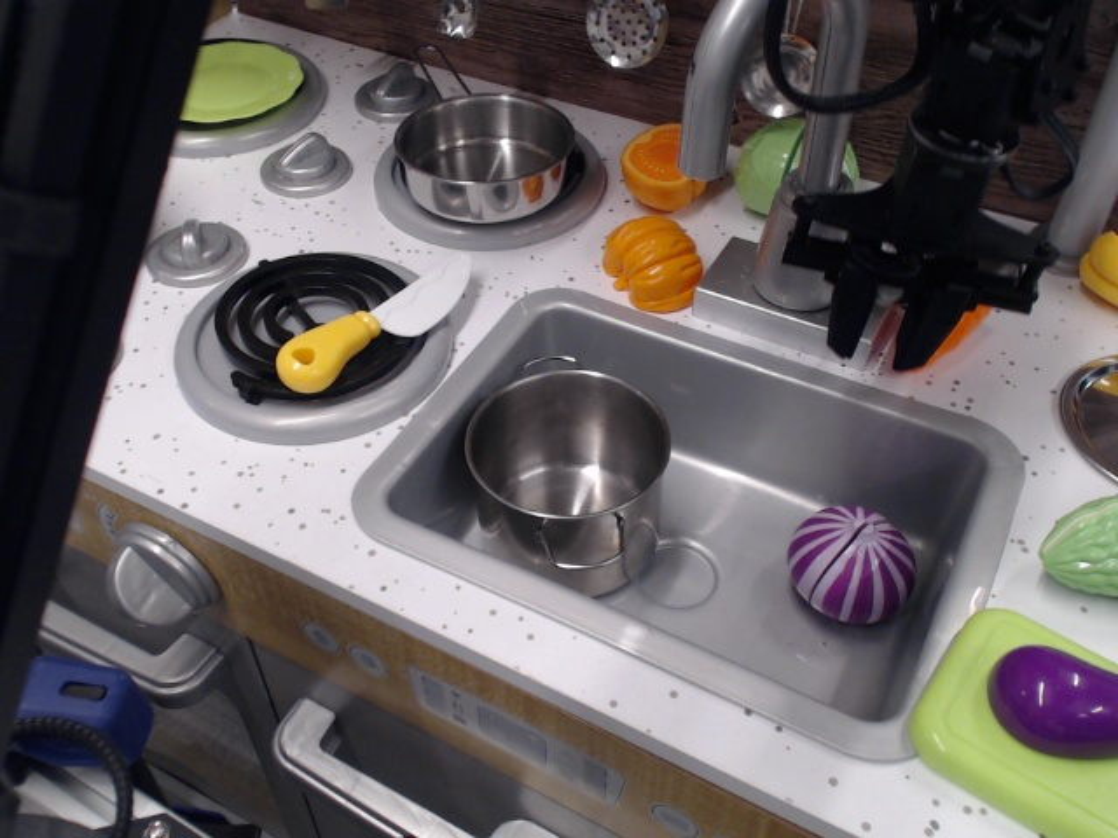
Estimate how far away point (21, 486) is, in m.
0.165
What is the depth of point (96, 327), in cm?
15.8
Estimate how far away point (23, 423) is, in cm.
15.9
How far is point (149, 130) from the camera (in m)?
0.146
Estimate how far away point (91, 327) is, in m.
0.158
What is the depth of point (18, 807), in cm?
26.7
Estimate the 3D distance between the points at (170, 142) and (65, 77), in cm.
1.8
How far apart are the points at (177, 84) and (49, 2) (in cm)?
1.8
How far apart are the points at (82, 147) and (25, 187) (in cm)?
0.9
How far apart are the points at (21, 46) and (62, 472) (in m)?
0.066
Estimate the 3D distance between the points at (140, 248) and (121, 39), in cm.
3.1
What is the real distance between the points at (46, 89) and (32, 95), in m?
0.004
